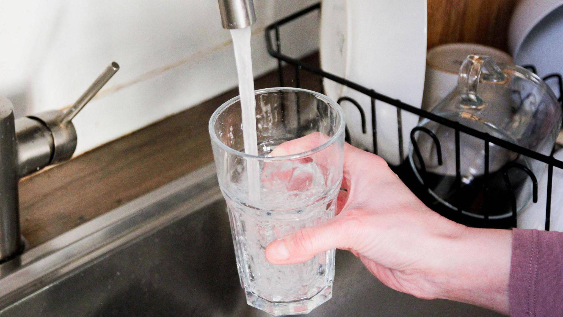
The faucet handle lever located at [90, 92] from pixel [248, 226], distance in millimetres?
Roughly 165mm in a straight line.

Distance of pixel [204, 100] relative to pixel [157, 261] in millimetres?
About 229mm, straight-line.

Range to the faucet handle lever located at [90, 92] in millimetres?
It's 584mm away.

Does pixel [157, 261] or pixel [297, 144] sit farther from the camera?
Pixel [157, 261], it's more distant.

